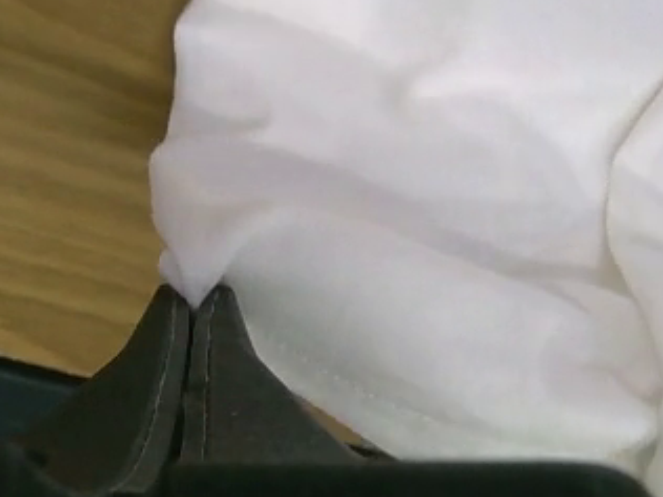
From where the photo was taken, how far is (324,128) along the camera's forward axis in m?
0.190

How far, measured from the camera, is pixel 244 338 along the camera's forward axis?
0.118 metres

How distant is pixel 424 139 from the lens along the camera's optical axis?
0.648 ft

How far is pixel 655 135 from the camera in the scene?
0.688ft

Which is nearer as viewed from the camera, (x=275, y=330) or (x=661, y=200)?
(x=275, y=330)

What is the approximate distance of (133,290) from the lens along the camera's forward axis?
0.221 m

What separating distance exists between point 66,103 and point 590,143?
0.419ft

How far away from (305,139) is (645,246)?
95mm

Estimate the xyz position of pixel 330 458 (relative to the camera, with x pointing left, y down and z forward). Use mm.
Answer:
(0, 19, 78)

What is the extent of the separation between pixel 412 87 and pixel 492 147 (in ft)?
0.087

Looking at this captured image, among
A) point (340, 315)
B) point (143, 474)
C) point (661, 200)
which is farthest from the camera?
point (661, 200)

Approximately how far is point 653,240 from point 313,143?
94 millimetres

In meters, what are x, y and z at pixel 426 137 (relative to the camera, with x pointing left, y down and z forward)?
(-0.022, -0.026, 0.197)

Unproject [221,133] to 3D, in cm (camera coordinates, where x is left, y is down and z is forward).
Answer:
(2.5, -2.6, 18.6)

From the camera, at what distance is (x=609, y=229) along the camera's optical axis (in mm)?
219

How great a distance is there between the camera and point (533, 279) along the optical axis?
0.713ft

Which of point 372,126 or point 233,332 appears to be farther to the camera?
point 372,126

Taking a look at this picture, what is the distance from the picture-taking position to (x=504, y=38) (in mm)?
189

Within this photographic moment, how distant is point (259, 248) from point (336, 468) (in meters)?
0.120

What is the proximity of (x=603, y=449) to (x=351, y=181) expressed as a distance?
9.2 cm

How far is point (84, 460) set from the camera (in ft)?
0.243

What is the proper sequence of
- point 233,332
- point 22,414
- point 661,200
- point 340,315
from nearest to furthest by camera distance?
point 233,332
point 340,315
point 661,200
point 22,414
